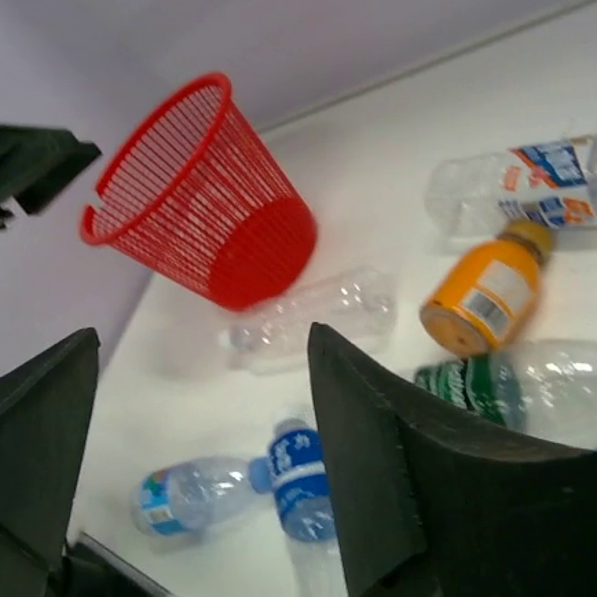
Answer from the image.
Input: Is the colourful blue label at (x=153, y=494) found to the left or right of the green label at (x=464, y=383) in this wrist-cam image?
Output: Left.
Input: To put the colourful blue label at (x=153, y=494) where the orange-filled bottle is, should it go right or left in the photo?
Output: Right.
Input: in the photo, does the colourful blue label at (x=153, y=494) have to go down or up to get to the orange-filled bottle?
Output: Up.
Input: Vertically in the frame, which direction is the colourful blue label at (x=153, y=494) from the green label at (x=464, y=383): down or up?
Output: Down.
